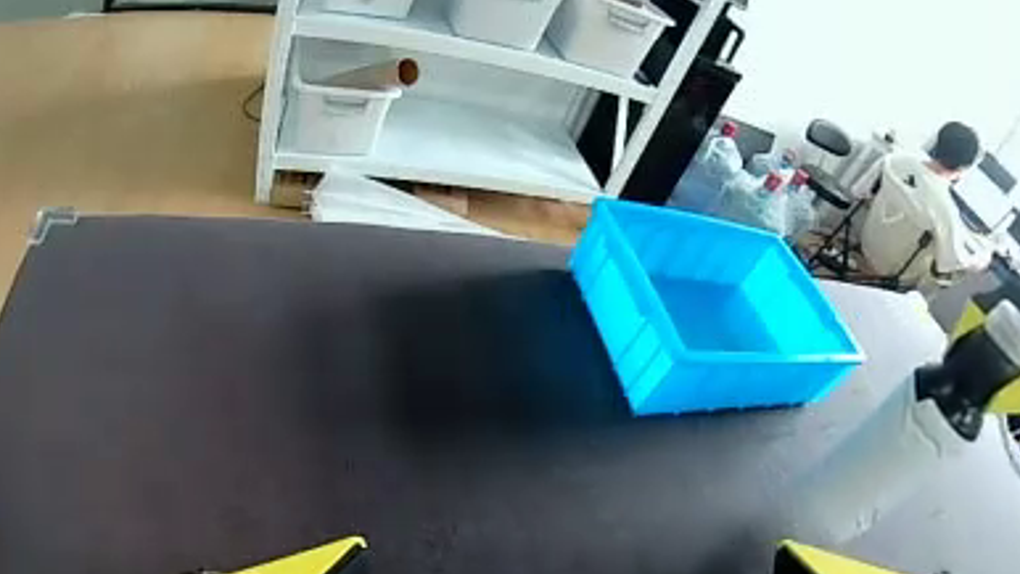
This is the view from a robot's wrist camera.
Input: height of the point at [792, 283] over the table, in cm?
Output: roughly 6 centimetres
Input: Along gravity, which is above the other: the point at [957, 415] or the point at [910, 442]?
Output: the point at [957, 415]
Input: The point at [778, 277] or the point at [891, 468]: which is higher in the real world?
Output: the point at [891, 468]
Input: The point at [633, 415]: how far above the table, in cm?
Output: roughly 0 centimetres
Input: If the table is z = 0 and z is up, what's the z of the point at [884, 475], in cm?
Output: roughly 10 centimetres
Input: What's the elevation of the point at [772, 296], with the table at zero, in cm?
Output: roughly 3 centimetres
